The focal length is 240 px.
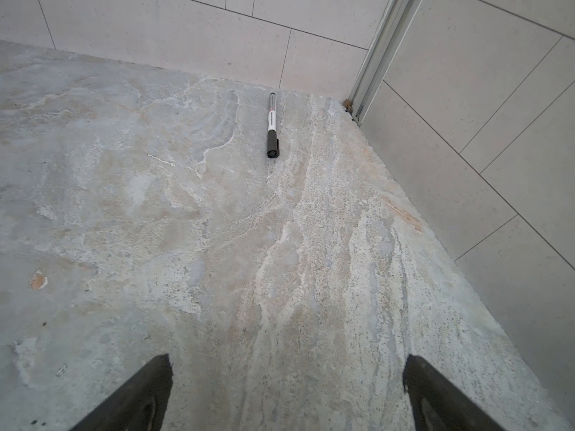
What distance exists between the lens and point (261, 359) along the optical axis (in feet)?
0.469

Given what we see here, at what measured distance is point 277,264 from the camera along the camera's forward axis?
0.188m

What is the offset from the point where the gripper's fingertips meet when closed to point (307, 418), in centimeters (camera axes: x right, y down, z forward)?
(0.9, 5.1, 3.6)

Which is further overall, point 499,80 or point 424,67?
point 424,67

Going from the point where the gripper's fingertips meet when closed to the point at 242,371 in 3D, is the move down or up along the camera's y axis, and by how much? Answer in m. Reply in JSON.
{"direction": "down", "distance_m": 0.031}

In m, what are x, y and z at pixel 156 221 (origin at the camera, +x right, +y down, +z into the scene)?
(-0.101, 0.004, 0.188)

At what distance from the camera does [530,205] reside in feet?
0.775

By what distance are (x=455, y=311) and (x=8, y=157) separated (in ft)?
1.250

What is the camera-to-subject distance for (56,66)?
0.955ft

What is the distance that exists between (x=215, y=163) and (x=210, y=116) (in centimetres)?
8.5

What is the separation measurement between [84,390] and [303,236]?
6.32 inches

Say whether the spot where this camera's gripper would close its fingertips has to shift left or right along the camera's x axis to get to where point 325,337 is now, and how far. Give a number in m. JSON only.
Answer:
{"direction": "right", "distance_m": 0.024}

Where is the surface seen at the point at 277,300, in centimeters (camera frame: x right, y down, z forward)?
(-0.7, 5.6, 16.9)

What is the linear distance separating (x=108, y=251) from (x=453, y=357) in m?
0.254

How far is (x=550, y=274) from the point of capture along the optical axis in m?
0.223

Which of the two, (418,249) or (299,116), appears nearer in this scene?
(418,249)

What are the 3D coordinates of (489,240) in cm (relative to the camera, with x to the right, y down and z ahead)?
(22.9, 2.6, 26.9)

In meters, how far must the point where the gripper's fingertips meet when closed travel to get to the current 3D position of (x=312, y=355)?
0.067

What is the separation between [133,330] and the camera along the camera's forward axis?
0.452ft

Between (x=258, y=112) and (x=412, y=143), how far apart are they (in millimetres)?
229

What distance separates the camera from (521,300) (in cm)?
24.2

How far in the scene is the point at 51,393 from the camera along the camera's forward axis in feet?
0.372

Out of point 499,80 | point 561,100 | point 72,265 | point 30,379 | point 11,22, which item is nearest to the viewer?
point 30,379

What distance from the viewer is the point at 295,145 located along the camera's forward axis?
30.5 centimetres

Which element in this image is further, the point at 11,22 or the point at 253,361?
the point at 11,22

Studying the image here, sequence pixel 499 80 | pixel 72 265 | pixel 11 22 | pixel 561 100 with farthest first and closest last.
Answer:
pixel 11 22 > pixel 499 80 > pixel 561 100 > pixel 72 265

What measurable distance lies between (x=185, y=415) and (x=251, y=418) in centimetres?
3.3
